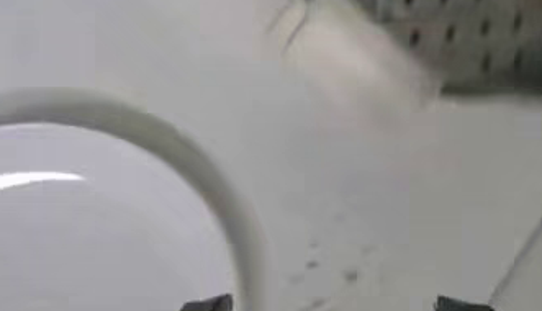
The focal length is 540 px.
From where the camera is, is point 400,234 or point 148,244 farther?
point 400,234

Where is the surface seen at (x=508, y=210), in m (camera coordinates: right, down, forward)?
(0.244, 0.056, 0.531)

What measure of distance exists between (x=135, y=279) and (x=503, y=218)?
1.198ft

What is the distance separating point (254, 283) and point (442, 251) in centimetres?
19.3

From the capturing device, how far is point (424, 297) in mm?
534

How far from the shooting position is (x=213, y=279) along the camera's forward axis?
47.9cm

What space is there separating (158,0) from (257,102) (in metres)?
0.12

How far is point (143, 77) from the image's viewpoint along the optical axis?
18.05 inches

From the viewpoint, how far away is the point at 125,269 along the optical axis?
47.7 cm

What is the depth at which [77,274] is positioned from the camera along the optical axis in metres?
0.47

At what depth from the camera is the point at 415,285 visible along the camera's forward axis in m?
0.53

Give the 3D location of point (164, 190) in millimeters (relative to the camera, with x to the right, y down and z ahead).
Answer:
(-89, 30, 459)

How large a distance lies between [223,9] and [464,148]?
0.26m

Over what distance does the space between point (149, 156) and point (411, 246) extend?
26.6cm

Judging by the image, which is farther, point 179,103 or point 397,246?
point 397,246

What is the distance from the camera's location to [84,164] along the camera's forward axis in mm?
451

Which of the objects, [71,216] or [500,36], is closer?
[500,36]

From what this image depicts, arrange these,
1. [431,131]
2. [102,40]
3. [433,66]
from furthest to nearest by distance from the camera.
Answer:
[431,131] → [102,40] → [433,66]

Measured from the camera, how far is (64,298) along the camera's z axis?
473 millimetres

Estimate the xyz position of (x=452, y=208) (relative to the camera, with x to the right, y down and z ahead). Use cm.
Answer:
(18.2, 5.3, 52.2)

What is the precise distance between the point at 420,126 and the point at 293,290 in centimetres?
19.8

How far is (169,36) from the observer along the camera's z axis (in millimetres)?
457

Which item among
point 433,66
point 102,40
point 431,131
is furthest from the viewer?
point 431,131
